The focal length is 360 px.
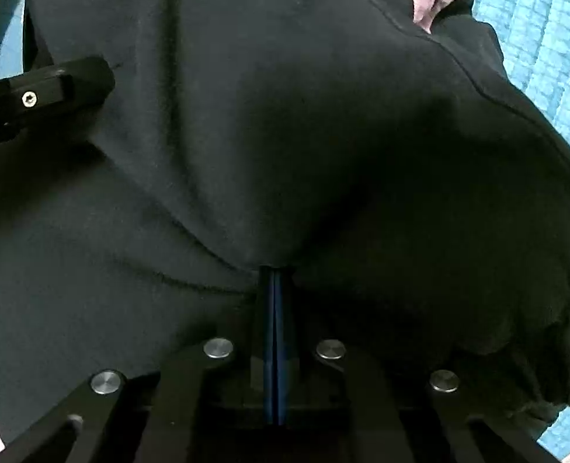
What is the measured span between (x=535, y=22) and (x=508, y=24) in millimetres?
18

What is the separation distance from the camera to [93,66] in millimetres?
117

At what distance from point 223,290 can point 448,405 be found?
8.3 cm

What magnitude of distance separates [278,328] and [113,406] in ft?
0.141

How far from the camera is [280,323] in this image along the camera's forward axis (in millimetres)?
88

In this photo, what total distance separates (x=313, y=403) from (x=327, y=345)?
0.053ft

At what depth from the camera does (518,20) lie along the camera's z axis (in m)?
0.151

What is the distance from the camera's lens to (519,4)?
14.8 cm

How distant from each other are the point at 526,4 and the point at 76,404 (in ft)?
0.867

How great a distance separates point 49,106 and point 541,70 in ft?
0.814

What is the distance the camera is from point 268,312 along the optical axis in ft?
0.301

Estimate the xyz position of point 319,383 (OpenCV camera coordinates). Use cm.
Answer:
(0.7, 3.3, 7.2)

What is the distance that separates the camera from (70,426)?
5.3 centimetres

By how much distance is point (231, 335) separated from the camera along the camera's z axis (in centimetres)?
8.6

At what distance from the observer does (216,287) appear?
121mm

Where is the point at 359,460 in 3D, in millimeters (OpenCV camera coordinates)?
(12, 37, 48)

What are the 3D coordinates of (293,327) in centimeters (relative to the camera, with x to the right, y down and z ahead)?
(0.2, 2.4, 8.6)

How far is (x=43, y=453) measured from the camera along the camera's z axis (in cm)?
4.4
